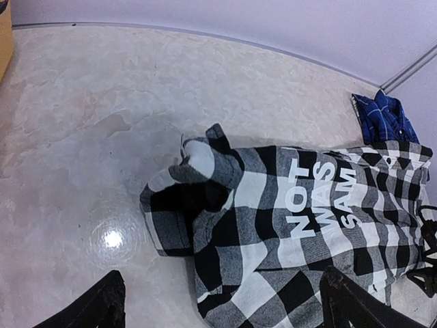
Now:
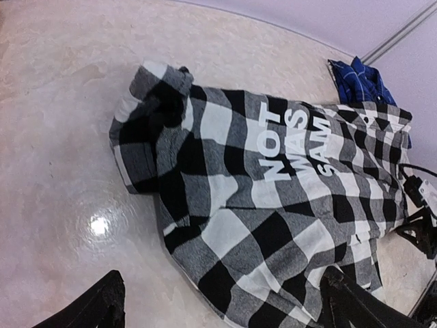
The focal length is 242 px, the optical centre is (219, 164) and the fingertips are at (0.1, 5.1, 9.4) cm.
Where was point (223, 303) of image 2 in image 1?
out of view
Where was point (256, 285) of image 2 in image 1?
out of view
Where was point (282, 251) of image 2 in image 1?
[304, 306]
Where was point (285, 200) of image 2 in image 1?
[309, 257]
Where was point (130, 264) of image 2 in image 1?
[162, 322]
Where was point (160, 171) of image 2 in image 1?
[196, 248]
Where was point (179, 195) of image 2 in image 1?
[213, 268]
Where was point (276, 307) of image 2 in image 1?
out of view
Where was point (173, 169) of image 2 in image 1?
[208, 244]
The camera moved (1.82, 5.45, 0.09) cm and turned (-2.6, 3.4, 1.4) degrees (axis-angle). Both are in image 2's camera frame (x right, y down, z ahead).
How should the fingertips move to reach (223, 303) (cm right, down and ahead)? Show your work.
Same point in image 1: out of view, so can't triangulate
Depth ≈ 20.4 cm
Right of the camera ≈ 0.4 cm
Down from the camera ≈ 13.3 cm
From the fingertips = (right, down, depth) - fingertips = (0.4, 13.3, 20.4) - (0.1, 5.1, 9.4) = (0.3, 8.2, 11.0) cm
Would the fingertips close on that exact spot? no
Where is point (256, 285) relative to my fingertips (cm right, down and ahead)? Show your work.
Same point in image 1: out of view, so can't triangulate
Depth ≈ 22.6 cm
Right of the camera ≈ 3.8 cm
Down from the camera ≈ 12.5 cm
From the fingertips = (right, down, depth) - fingertips = (3.8, 12.5, 22.6) - (0.1, 5.1, 9.4) = (3.7, 7.4, 13.2) cm
Would the fingertips close on that exact spot? no
